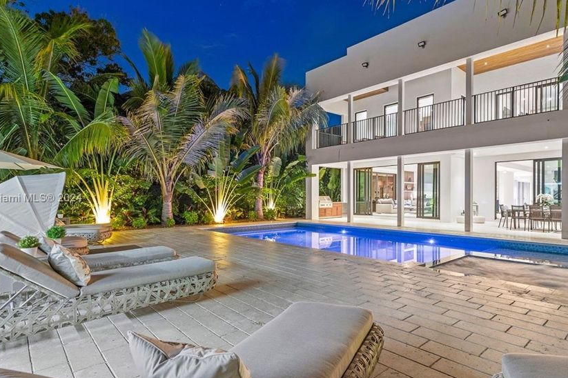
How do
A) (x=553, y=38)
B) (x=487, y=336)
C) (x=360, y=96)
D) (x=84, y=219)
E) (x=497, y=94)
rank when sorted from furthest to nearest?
1. (x=360, y=96)
2. (x=84, y=219)
3. (x=497, y=94)
4. (x=553, y=38)
5. (x=487, y=336)

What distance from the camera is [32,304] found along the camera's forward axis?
345 cm

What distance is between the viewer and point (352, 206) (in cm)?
1446

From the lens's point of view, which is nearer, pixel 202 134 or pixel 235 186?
pixel 202 134

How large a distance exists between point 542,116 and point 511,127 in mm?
844

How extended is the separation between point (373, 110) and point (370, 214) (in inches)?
220

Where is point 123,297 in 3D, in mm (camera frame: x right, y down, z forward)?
(-1704, 1197, 3939)

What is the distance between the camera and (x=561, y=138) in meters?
8.27

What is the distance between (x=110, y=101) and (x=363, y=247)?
9.46 m

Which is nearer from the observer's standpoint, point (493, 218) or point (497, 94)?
point (497, 94)

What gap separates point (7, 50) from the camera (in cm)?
1010

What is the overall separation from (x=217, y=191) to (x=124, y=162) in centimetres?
347

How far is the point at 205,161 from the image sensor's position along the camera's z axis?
1354 cm

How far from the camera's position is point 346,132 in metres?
15.3

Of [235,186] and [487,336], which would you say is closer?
[487,336]

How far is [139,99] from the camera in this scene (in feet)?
43.5

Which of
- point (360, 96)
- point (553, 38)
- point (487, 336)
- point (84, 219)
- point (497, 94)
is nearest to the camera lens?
point (487, 336)

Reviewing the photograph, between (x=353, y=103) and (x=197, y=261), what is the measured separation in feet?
41.3

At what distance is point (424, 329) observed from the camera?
10.2ft

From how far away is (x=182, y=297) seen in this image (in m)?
4.50

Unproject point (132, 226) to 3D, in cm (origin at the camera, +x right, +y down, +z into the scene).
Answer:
(-543, 142, 1334)

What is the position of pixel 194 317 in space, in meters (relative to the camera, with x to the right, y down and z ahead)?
(-0.94, 1.42, 3.85)

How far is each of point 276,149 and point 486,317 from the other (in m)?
13.8
